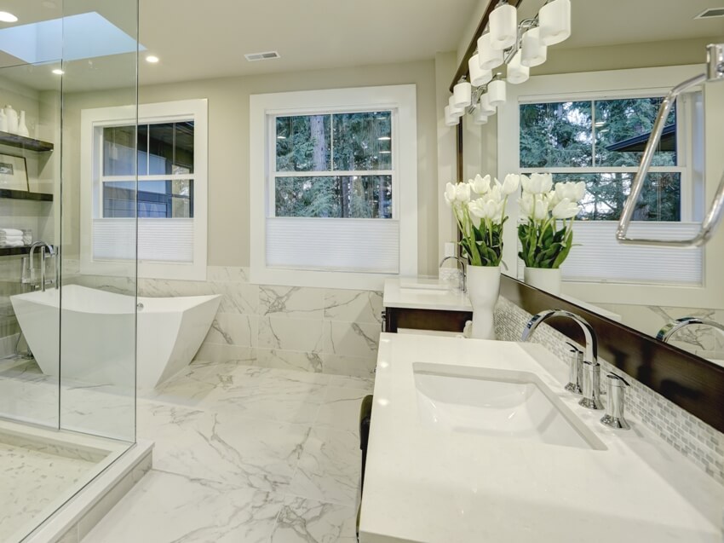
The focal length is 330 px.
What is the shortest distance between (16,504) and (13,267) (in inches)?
74.7

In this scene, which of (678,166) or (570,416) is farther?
(570,416)

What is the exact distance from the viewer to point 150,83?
314cm

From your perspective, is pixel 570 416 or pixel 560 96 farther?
pixel 560 96

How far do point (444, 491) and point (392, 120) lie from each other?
113 inches

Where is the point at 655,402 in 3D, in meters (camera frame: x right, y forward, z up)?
(0.59, 0.66, -0.26)

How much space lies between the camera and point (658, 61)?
71cm

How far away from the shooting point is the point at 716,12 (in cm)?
54

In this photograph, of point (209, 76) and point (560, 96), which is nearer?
point (560, 96)

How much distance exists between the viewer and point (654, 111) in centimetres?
70

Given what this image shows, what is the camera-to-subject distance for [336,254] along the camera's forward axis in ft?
9.59

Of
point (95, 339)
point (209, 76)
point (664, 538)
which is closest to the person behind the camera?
point (664, 538)

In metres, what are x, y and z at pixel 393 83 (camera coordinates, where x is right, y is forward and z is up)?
(0.27, 2.75, 1.57)

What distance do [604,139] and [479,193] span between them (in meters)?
0.53

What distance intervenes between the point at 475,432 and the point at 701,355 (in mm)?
491

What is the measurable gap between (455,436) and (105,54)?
2819 mm

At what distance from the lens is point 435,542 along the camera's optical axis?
0.39 metres

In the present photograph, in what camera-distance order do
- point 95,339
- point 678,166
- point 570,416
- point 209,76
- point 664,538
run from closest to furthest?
point 664,538
point 678,166
point 570,416
point 95,339
point 209,76

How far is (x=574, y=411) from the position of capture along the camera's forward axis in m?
0.74

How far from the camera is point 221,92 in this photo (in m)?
3.02

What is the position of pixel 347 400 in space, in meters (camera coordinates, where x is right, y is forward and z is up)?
(-0.11, 2.48, -0.97)

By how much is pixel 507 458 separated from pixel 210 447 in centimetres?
187

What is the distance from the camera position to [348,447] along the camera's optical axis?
1919mm
